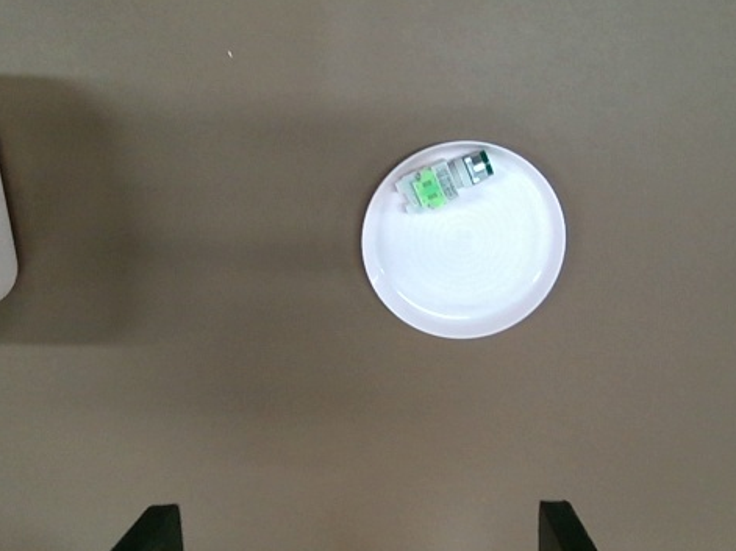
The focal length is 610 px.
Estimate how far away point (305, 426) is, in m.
0.64
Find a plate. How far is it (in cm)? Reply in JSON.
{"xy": [461, 269], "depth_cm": 57.4}
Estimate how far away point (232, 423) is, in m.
0.64
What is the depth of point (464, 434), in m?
0.63
